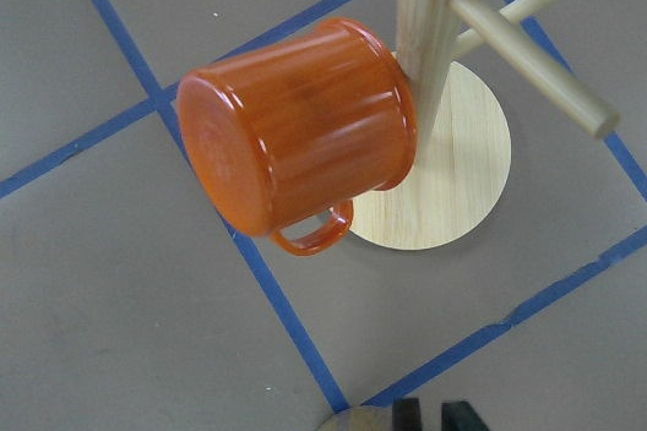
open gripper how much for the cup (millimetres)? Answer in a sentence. I'd estimate 92 millimeters.
